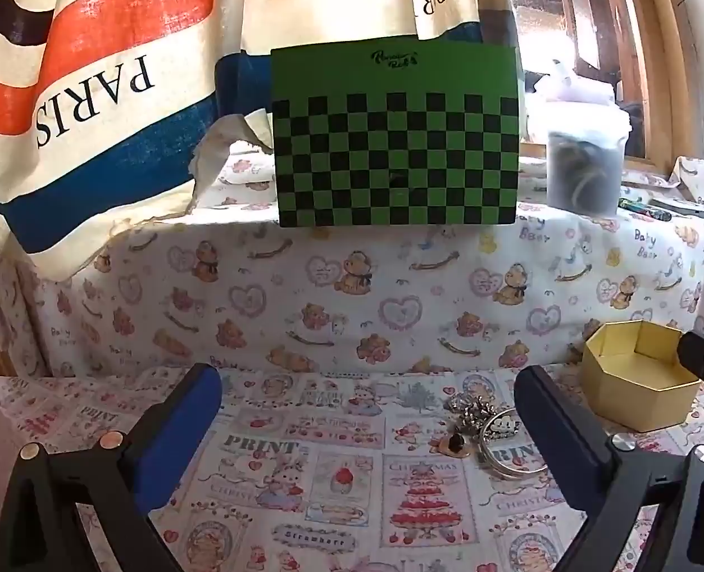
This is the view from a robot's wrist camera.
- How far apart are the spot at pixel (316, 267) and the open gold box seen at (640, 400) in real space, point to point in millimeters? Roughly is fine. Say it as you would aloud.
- two hundred eighty millimetres
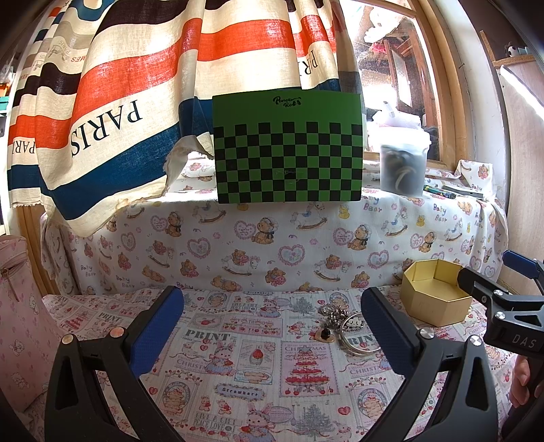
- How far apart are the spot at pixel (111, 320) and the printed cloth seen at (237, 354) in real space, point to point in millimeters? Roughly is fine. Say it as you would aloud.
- two hundred three millimetres
